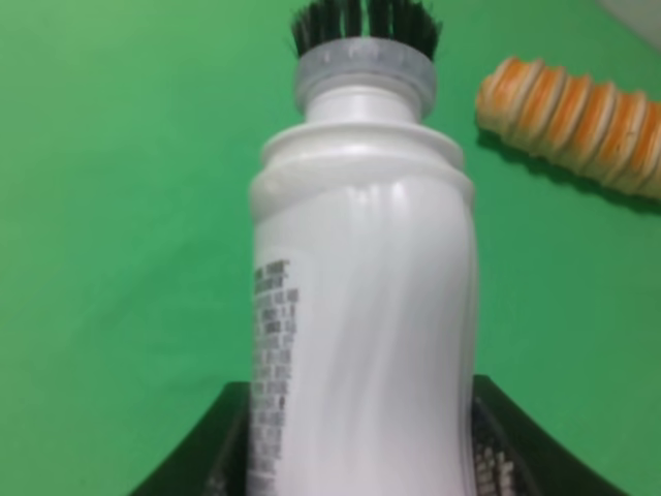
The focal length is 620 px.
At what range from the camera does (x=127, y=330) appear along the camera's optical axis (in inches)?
11.66

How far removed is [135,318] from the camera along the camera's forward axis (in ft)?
0.981

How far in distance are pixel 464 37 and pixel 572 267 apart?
166mm

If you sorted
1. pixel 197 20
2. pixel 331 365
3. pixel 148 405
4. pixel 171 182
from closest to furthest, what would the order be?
pixel 331 365, pixel 148 405, pixel 171 182, pixel 197 20

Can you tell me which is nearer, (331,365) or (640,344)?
(331,365)

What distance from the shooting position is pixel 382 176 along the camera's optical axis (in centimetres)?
9.3

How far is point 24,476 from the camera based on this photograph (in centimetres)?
26.0

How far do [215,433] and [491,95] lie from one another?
29.5 centimetres

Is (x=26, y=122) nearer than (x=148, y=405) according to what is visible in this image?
No

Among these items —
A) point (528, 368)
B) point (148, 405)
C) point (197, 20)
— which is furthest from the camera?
point (197, 20)

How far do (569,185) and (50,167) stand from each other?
0.286 metres

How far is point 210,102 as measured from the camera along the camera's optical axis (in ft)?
1.193

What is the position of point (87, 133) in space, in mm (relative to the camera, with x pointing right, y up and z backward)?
(-132, 65, -345)

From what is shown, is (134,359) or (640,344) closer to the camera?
(134,359)

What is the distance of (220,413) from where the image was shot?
0.099 meters

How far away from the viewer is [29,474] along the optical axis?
26.1 cm

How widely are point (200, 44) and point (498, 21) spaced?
191 millimetres

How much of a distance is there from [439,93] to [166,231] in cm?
18.4

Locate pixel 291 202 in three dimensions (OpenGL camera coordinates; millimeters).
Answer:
(-6, 8, -97)

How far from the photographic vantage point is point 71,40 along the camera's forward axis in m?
0.372

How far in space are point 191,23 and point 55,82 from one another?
0.089m

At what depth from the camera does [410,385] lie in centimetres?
9.1

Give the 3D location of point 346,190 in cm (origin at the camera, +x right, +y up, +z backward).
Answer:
(0.3, 0.9, -9.3)
